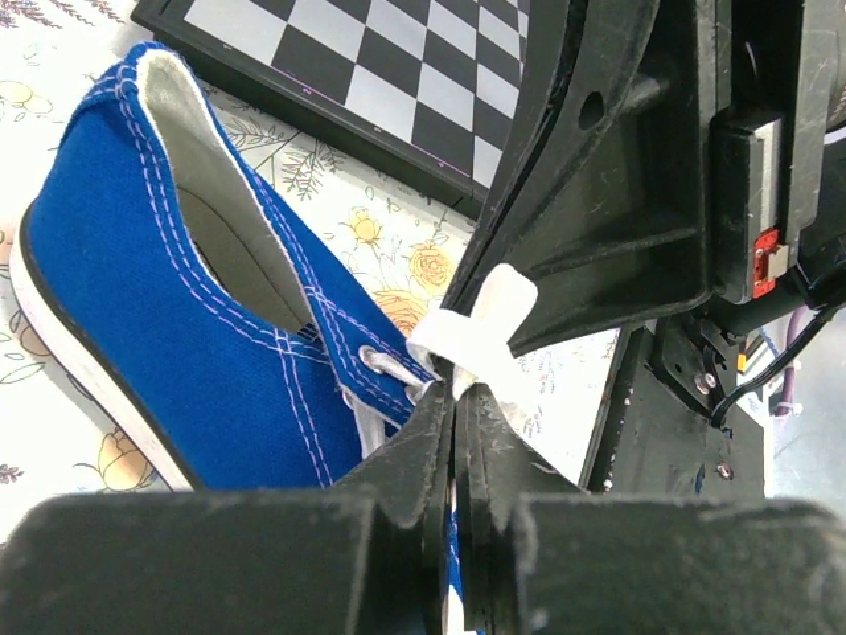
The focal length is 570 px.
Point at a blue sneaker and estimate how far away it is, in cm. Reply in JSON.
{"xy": [201, 311], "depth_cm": 13.9}
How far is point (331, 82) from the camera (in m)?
0.26
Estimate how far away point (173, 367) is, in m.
0.14
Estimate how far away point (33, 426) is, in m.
0.15
